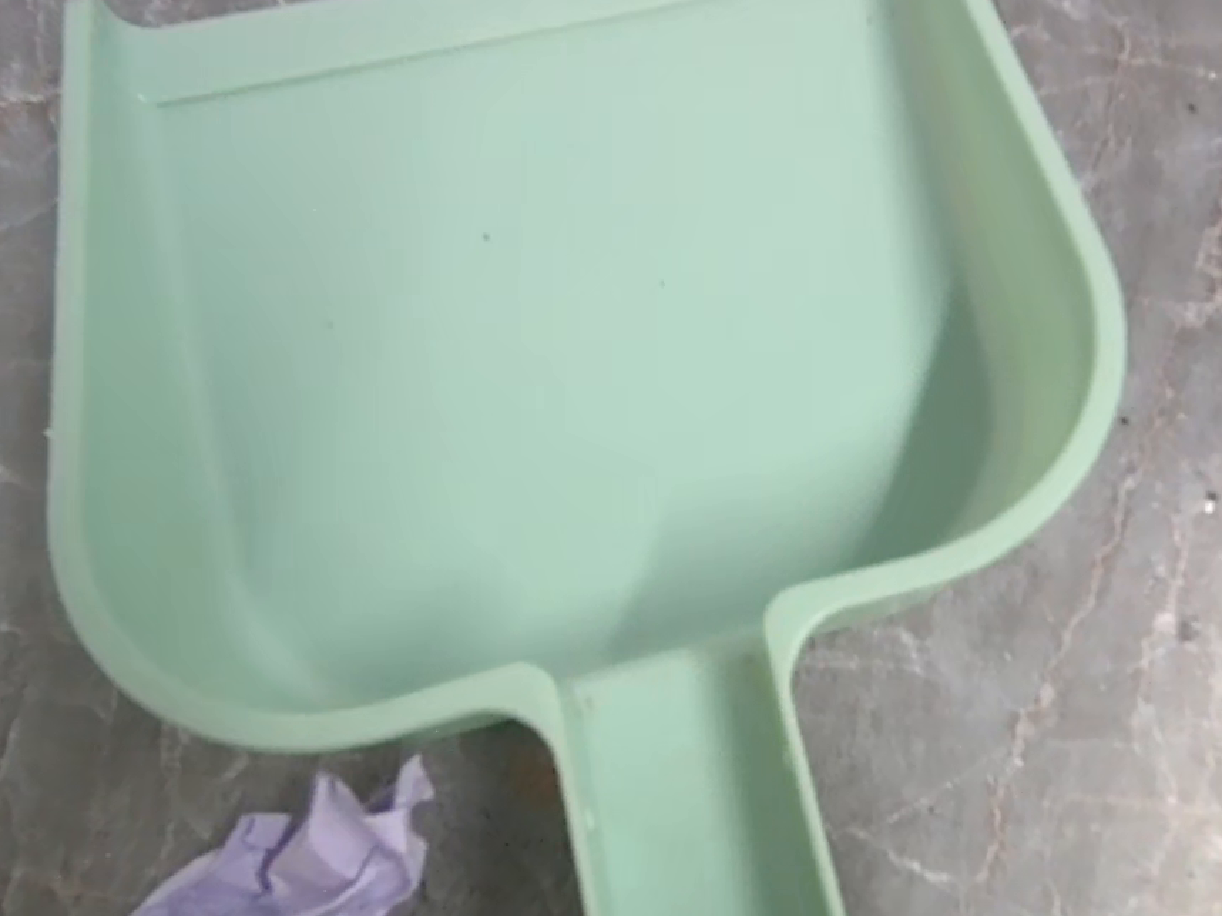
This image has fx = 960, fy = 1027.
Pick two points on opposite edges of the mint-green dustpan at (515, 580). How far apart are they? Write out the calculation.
Actual span ≈ 10.6 cm
Opposite edges: (56, 580), (953, 580)
Apparent span = 953 - 56 = 897 px
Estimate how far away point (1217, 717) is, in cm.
14.1
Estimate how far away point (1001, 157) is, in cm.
14.7
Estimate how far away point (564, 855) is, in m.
0.135
